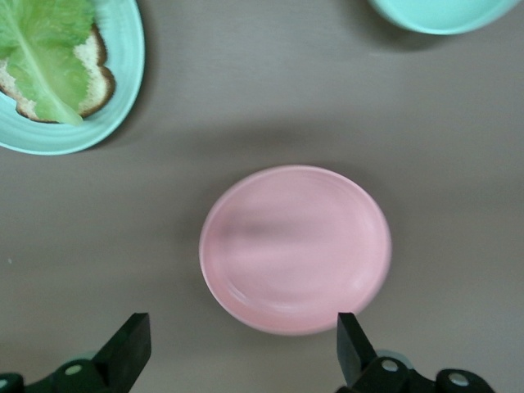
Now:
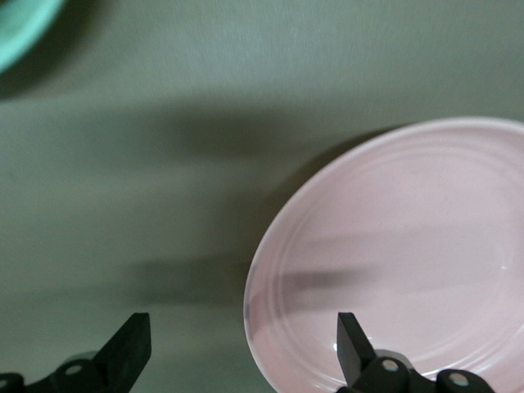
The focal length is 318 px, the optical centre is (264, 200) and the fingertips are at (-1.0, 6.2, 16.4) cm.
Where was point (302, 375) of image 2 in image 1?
[228, 290]
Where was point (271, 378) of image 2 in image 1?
[213, 290]
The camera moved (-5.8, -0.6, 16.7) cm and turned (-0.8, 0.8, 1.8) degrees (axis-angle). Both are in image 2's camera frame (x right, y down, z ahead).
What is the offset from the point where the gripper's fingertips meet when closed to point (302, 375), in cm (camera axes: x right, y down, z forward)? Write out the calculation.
Match in image 1: (228, 290)
Lens distortion: small
Corrected for the turn = (228, 290) rotated by (0.8, -0.8, -1.8) degrees = (226, 287)
Parallax in y = 287 − 375 = -88 px
Pixels from centre = 287 − 200 = 87 px
Depth = (focal length × move down − pixels from centre × move ahead) ÷ parallax = (318 × (-0.6) − 87 × 16.7) ÷ (-88) = (-190.8 − 1452.9) ÷ (-88) = -1643.7 ÷ (-88) = 18.7 cm
Right of the camera = (x − centre x) × depth ÷ focal length = (302 − 264) × 18.7 ÷ 318 = 2.2 cm
Down from the camera = (y − centre y) × depth ÷ focal length = (375 − 200) × 18.7 ÷ 318 = 10.3 cm
Offset = (right, down, depth) − fingertips = (2.2, 10.3, 18.7) − (-1.0, 6.2, 16.4) = (3.2, 4.1, 2.3) cm
Between the fingers? no
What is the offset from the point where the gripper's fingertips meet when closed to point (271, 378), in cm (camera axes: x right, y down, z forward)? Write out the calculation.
Match in image 1: (213, 290)
Lens distortion: small
Corrected for the turn = (213, 290) rotated by (0.8, -0.8, -1.8) degrees = (211, 287)
Parallax in y = 287 − 378 = -91 px
Pixels from centre = 287 − 200 = 87 px
Depth = (focal length × move down − pixels from centre × move ahead) ÷ parallax = (318 × (-0.6) − 87 × 16.7) ÷ (-91) = (-190.8 − 1452.9) ÷ (-91) = -1643.7 ÷ (-91) = 18.1 cm
Right of the camera = (x − centre x) × depth ÷ focal length = (271 − 264) × 18.1 ÷ 318 = 0.4 cm
Down from the camera = (y − centre y) × depth ÷ focal length = (378 − 200) × 18.1 ÷ 318 = 10.1 cm
Offset = (right, down, depth) − fingertips = (0.4, 10.1, 18.1) − (-1.0, 6.2, 16.4) = (1.4, 3.9, 1.7) cm
Between the fingers? no
